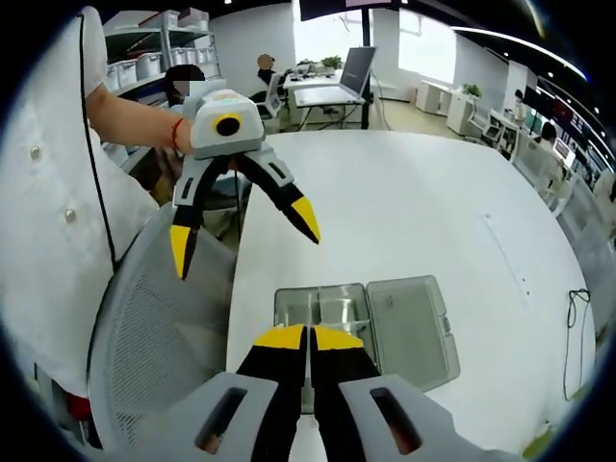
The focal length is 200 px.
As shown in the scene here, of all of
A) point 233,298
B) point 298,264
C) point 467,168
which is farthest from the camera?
point 467,168

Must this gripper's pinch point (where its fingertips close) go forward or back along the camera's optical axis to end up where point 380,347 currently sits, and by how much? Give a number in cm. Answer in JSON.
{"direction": "forward", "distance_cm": 8.3}

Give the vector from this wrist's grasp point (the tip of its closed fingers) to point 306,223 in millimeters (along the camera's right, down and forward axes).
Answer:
(-6, -73, 77)

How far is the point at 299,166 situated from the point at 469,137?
12.449 feet

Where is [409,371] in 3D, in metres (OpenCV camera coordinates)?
(0.125, 0.169, 0.189)

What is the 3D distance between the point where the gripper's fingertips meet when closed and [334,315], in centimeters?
15.9

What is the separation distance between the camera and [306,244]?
0.36m

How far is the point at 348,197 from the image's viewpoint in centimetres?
43.3

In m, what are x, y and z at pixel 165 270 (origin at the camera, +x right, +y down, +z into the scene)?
(-0.200, 0.049, 0.229)

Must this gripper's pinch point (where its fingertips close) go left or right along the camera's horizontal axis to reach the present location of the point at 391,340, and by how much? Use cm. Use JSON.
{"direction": "right", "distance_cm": 10.1}

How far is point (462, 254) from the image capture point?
318 mm

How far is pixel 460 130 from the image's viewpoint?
95.17 inches

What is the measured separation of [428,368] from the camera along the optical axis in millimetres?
187

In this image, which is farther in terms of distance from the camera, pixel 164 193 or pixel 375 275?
pixel 164 193

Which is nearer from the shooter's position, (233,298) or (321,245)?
(233,298)

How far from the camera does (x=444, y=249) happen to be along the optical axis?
0.33 metres

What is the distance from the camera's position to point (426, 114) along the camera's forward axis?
3260 millimetres

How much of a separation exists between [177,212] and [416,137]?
0.83 meters

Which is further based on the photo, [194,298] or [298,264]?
[298,264]

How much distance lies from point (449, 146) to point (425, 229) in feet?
1.81

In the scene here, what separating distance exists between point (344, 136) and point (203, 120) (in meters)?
0.60

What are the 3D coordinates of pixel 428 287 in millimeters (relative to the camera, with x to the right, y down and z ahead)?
(178, 77, 258)

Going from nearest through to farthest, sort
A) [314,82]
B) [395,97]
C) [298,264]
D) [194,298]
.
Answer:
[194,298]
[298,264]
[314,82]
[395,97]

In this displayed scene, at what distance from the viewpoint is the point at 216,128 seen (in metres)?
0.16

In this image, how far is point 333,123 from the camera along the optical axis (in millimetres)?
2570

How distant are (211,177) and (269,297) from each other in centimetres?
19.2

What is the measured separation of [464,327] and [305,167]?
0.51m
